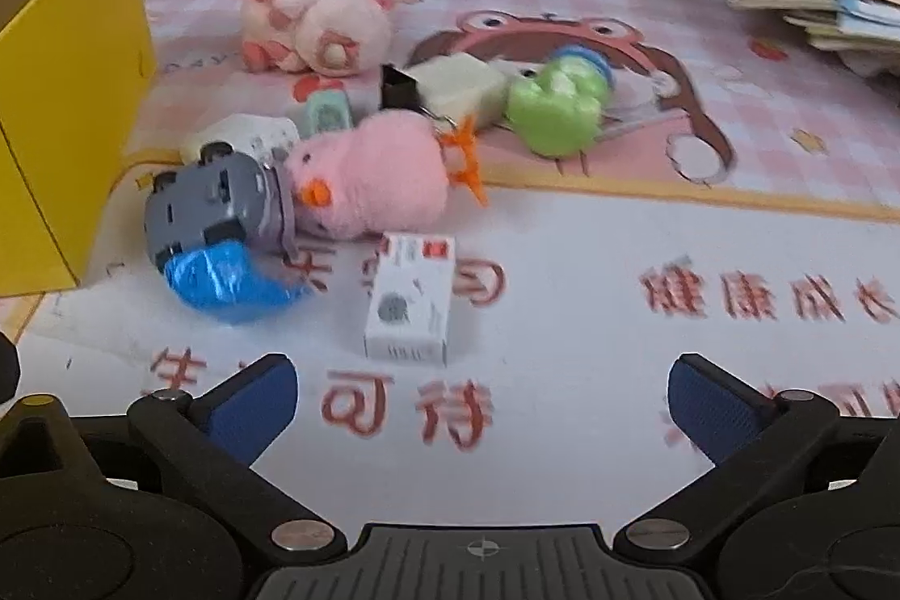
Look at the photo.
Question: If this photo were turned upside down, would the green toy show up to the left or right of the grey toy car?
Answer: Left

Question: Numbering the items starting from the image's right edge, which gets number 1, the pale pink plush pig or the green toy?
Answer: The green toy

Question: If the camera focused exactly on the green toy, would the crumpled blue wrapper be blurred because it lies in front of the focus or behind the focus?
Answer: In front of the focus

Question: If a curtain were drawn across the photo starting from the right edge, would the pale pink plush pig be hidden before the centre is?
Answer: No

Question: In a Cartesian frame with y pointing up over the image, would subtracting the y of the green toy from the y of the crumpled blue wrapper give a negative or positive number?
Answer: Negative

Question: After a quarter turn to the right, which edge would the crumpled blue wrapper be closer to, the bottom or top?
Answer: Top

